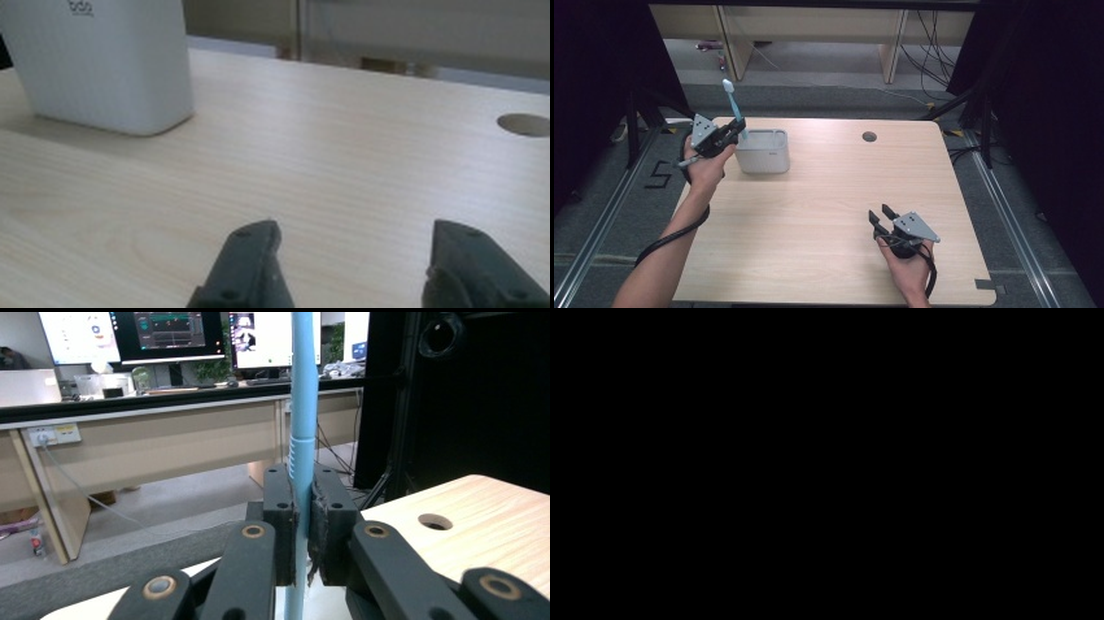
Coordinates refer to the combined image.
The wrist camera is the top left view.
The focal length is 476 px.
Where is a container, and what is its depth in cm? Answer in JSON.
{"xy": [90, 47], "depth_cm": 33.3}
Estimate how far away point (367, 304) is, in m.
0.218
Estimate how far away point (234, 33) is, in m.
1.808
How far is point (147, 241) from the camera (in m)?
0.258
